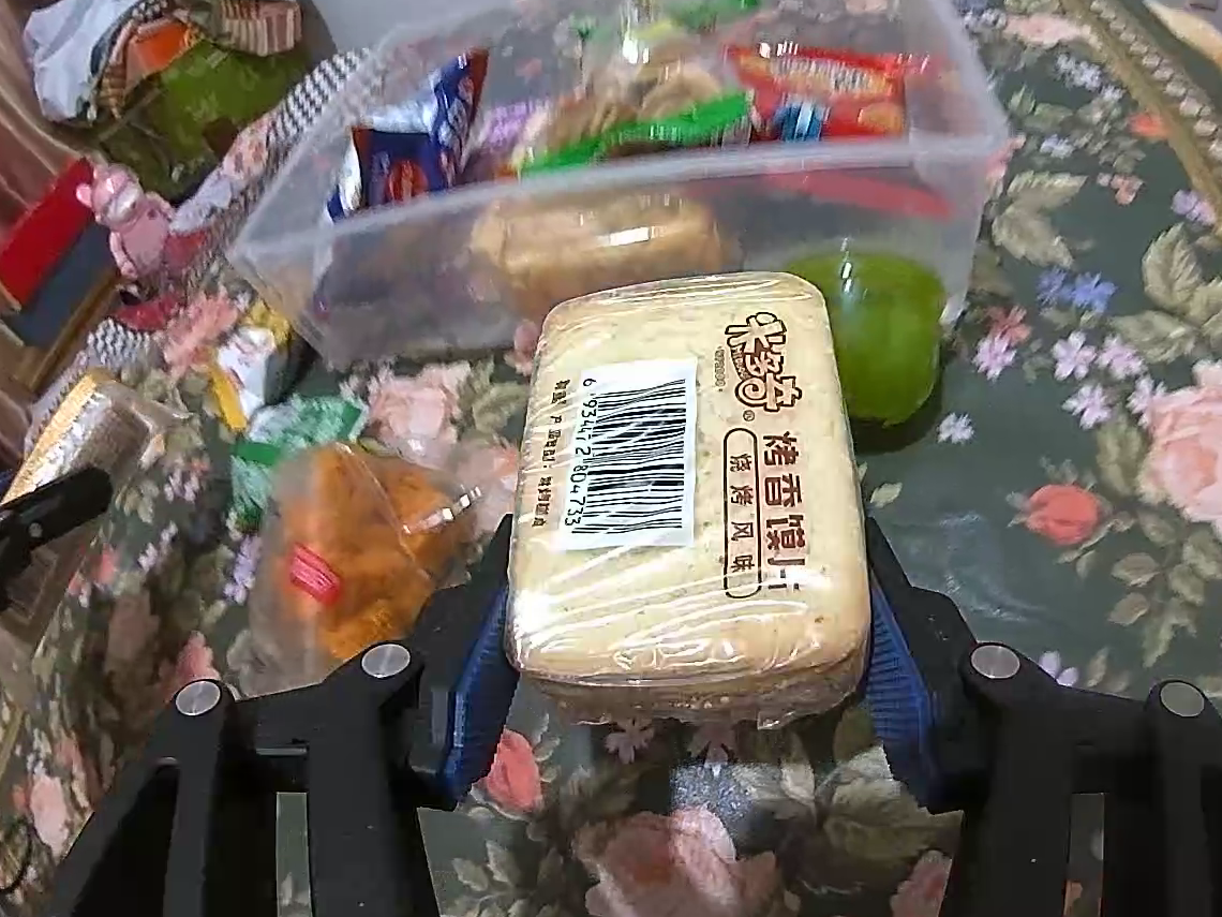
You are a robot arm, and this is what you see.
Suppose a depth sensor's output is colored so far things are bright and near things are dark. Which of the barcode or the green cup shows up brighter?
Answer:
the green cup
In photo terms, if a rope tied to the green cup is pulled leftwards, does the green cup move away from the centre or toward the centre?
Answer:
toward the centre
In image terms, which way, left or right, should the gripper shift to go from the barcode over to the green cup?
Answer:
right
